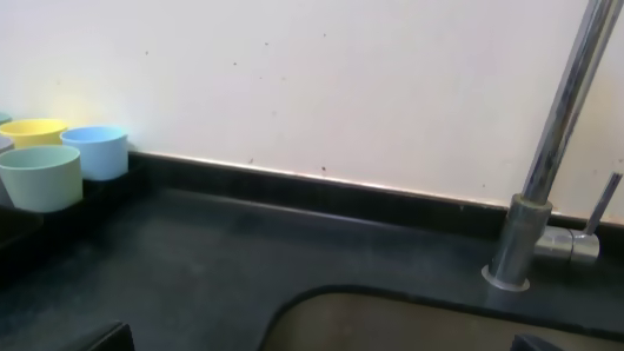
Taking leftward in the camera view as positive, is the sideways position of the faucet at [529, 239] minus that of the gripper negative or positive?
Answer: negative
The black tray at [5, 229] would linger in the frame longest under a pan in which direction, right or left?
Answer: left
